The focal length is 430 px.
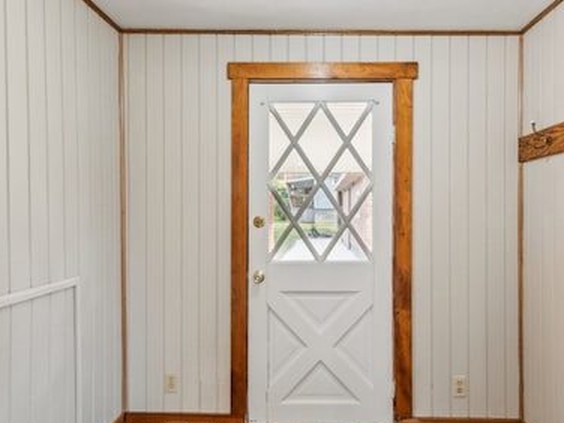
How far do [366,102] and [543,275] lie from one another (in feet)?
4.45

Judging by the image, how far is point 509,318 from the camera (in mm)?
2461

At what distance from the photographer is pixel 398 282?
250 centimetres

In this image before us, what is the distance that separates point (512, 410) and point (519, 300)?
2.12 ft

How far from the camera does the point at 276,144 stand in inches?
101

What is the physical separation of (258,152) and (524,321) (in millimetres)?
1832

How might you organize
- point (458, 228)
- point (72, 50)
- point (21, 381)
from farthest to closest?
1. point (458, 228)
2. point (72, 50)
3. point (21, 381)

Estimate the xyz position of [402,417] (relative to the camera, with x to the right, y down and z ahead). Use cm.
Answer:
(71, 121, 250)

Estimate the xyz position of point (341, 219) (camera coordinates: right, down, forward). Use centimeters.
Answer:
(36, 5, 253)

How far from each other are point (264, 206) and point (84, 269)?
3.32 feet

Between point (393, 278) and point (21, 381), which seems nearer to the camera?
point (21, 381)

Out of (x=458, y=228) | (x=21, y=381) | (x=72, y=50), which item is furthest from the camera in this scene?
(x=458, y=228)

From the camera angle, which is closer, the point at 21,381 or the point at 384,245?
the point at 21,381

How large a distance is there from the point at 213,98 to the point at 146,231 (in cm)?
90

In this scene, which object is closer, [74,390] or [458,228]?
[74,390]

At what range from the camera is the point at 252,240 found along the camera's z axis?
2571 millimetres

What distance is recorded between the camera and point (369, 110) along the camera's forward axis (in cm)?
251

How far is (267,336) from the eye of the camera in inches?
102

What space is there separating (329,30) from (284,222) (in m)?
1.17

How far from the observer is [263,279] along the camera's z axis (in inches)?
101

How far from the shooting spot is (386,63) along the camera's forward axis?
2.46m

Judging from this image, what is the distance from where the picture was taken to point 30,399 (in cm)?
179

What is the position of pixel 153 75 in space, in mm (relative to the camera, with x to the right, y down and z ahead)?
(-760, -814, 2561)
